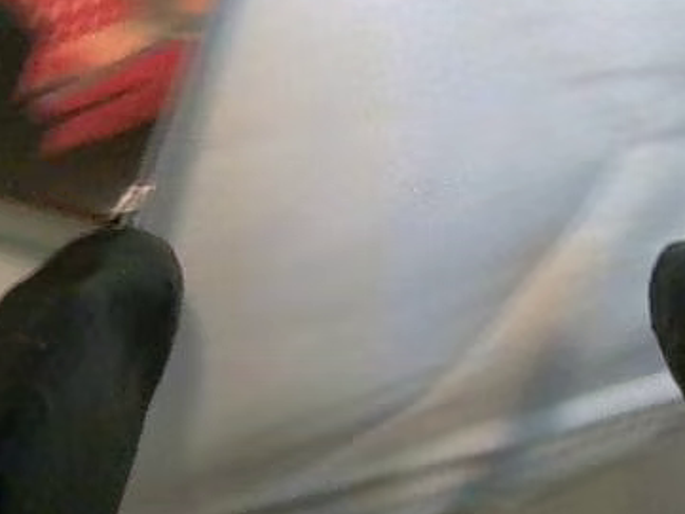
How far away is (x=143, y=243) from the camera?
9.4cm

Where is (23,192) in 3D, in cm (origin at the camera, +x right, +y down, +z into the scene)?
(-4.0, -0.8, 9.6)

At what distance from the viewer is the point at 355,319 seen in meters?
0.125

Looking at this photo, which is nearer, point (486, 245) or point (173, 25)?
point (173, 25)

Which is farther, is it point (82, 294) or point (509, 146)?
point (509, 146)

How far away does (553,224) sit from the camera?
0.134m

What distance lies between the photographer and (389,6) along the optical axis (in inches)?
4.78

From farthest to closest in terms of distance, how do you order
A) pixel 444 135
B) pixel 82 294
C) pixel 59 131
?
1. pixel 444 135
2. pixel 59 131
3. pixel 82 294

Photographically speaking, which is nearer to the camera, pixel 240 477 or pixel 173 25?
pixel 173 25

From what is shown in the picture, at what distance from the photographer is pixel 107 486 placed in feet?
0.269

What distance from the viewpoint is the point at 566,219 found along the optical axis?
5.29 inches

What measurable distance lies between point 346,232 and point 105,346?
0.168 feet

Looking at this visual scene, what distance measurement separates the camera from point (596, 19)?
0.132m

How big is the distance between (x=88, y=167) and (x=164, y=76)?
17 mm

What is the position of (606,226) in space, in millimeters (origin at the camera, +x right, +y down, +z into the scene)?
(47, -6, 138)

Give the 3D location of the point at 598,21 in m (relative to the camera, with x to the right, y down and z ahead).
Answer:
(0.045, -0.042, 0.132)

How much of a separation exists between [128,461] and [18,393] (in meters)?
0.029

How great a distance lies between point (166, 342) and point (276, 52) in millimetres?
47

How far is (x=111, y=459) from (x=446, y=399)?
0.074m

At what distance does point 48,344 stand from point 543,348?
9.9 cm

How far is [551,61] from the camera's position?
0.129 metres

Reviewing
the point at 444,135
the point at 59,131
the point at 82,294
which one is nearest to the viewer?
the point at 82,294

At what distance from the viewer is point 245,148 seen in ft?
0.371
